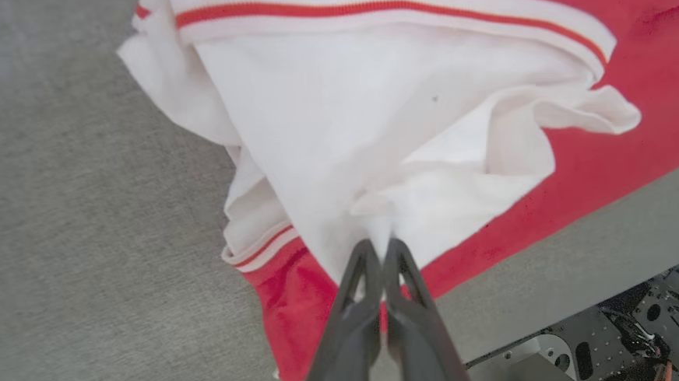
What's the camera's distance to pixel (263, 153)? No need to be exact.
13 cm
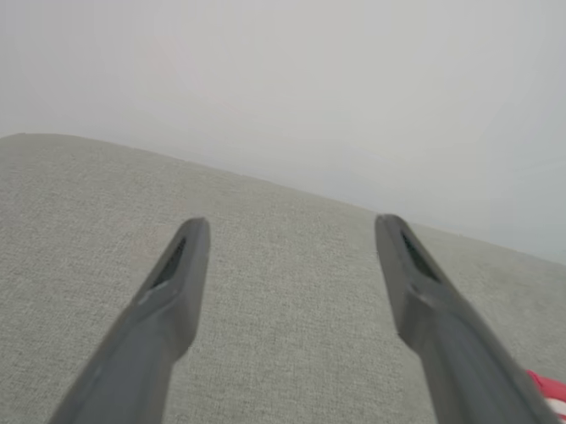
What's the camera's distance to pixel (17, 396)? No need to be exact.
21 cm
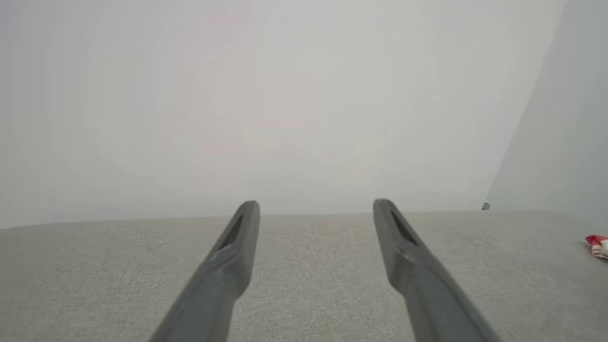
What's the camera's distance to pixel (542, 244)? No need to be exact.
42 cm
